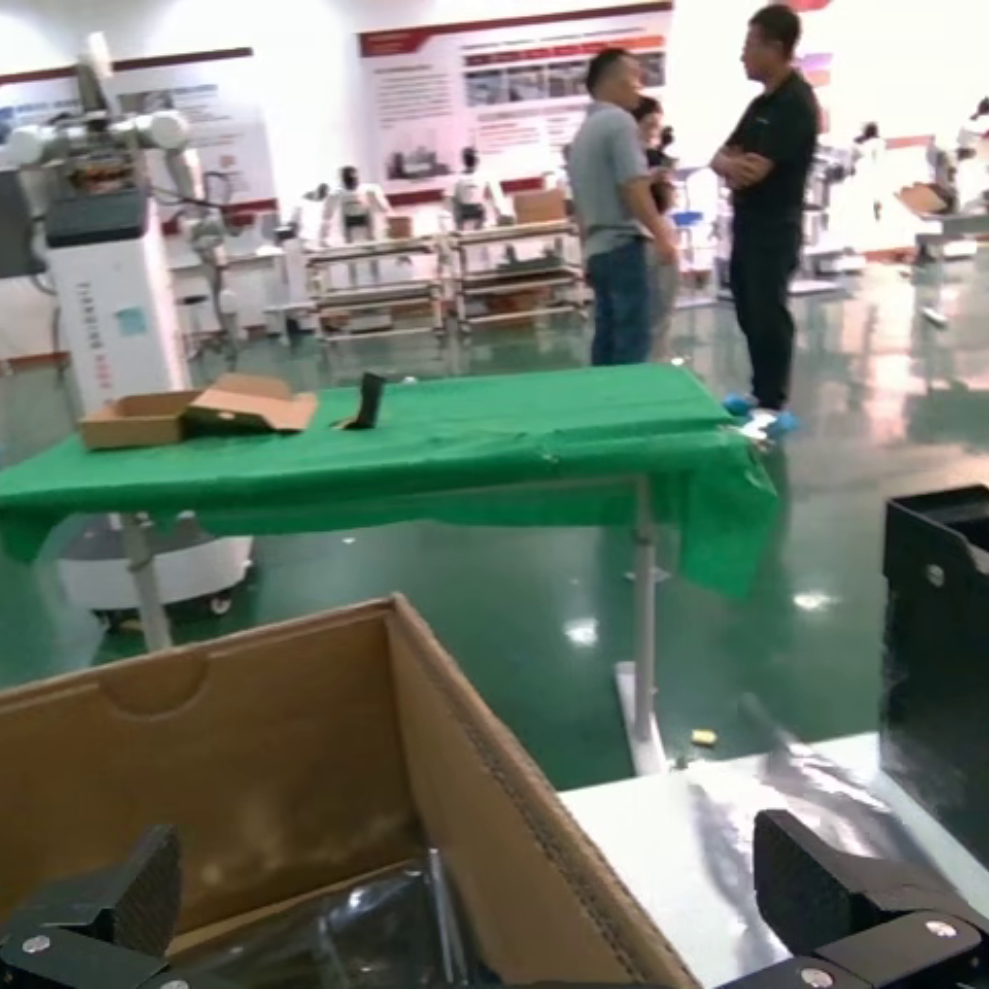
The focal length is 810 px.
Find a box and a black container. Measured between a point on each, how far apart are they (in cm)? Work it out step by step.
Box: pixel (318, 746), depth ~ 38.5 cm
Black container: pixel (973, 711), depth ~ 37.9 cm
Offset in the image plane ~ 31.1 cm
Depth offset = 38.5 - 37.9 = 0.6 cm
Straight-line distance = sqrt(offset in the image plane**2 + depth offset**2) = sqrt(31.1**2 + 0.6**2) = 31.1 cm
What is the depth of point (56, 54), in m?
5.618
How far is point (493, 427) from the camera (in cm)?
128.0
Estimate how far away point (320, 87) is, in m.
5.909
